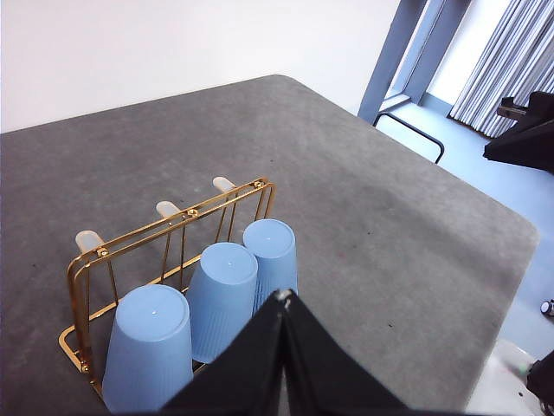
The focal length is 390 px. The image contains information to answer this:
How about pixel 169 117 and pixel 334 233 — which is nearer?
pixel 334 233

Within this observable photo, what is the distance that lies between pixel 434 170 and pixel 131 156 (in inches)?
27.20

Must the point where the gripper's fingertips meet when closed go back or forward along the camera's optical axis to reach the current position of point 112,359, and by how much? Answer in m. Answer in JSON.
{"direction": "forward", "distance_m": 0.201}

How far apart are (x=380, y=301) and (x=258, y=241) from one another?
0.273 metres

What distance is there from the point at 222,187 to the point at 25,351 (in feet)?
0.891

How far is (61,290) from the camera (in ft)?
1.583

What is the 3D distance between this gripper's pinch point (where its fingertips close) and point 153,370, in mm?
238

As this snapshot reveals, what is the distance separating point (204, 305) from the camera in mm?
372

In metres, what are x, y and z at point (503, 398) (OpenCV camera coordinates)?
(0.292, 0.252, 0.523)

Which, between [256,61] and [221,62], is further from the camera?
[256,61]

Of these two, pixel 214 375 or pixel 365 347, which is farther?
pixel 365 347

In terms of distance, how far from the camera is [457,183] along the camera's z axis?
36.97 inches

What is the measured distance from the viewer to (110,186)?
0.640 m

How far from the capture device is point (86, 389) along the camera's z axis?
1.334 feet

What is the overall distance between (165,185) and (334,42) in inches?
36.45

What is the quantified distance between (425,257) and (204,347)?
45.7 cm

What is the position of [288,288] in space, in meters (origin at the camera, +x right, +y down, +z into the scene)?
(0.006, 0.091, 0.451)

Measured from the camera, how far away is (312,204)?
74.2cm

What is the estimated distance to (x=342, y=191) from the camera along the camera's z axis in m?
0.800

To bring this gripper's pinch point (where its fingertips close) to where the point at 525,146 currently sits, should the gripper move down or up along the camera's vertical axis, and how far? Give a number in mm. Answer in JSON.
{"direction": "up", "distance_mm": 92}

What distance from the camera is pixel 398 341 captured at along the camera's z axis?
1.815 feet

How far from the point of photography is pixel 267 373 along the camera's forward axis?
83 mm

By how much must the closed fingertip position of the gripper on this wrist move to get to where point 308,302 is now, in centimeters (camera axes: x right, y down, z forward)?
(3.5, 10.6, 44.1)

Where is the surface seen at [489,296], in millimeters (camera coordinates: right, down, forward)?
(348, 149, 668)

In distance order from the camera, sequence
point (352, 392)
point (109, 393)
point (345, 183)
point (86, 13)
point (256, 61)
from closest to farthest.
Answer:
point (352, 392) → point (109, 393) → point (86, 13) → point (345, 183) → point (256, 61)

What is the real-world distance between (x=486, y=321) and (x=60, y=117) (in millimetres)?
823

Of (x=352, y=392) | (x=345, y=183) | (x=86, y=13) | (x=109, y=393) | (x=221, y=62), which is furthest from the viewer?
(x=221, y=62)
